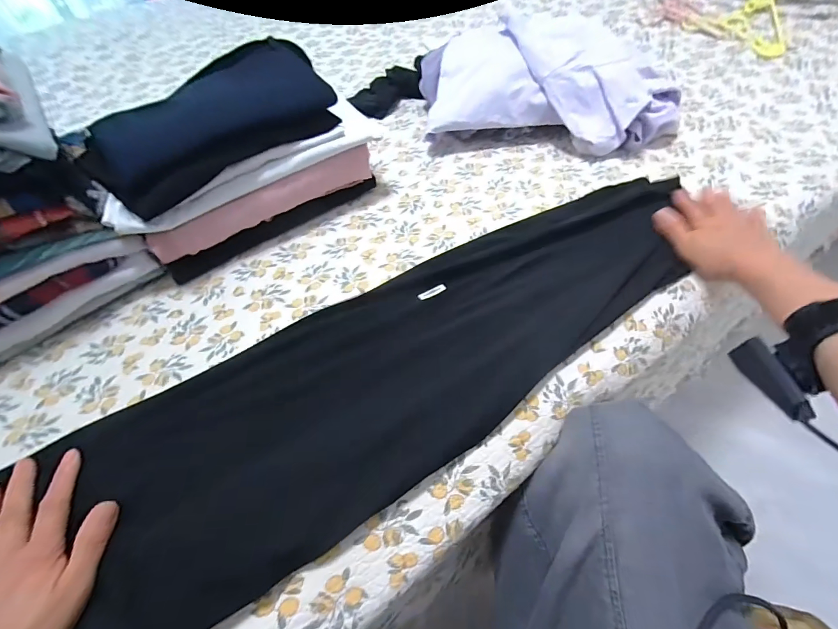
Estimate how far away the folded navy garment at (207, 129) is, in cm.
45.1
